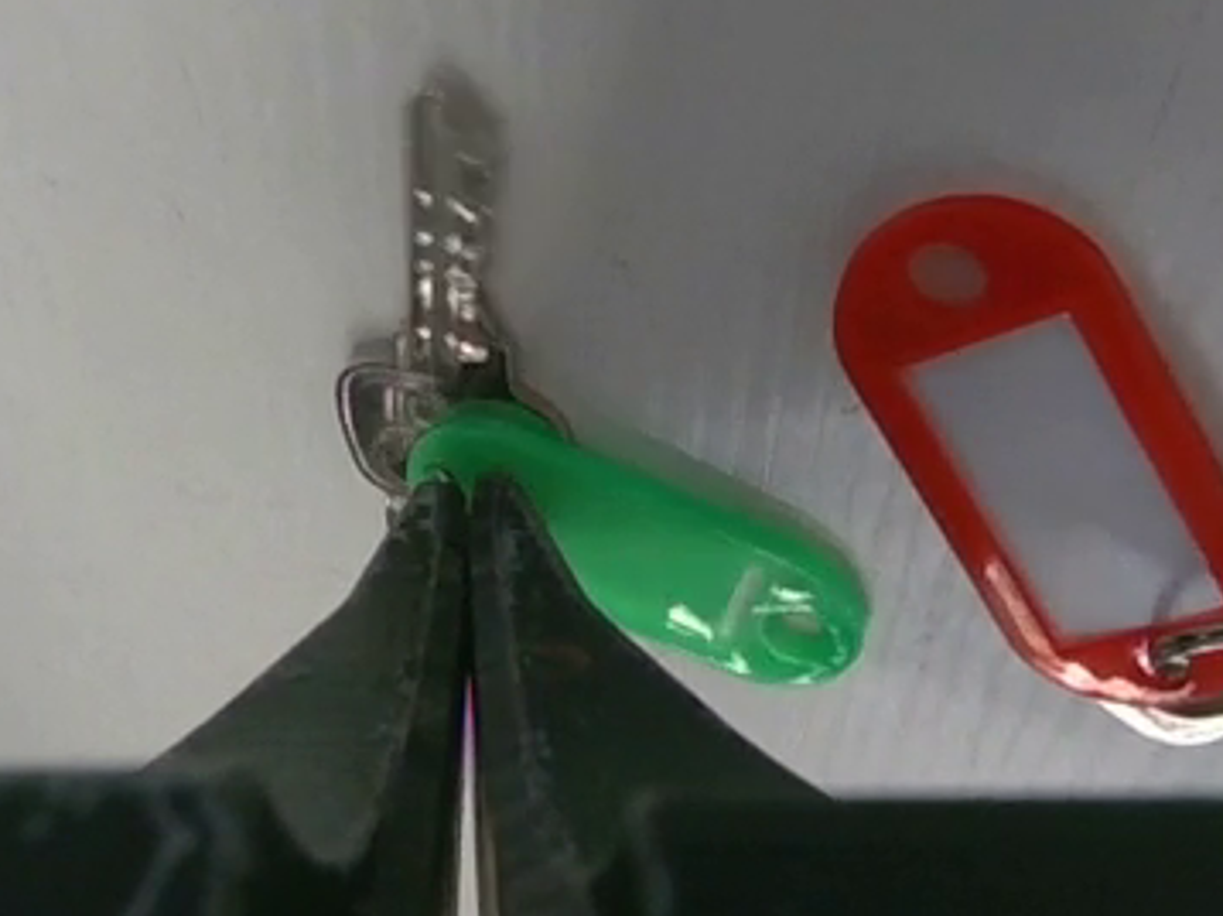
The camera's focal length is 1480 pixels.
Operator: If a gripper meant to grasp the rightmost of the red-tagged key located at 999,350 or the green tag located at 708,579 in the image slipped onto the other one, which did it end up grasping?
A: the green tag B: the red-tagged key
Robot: A
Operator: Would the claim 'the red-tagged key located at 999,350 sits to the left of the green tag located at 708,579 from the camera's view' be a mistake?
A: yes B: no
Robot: A
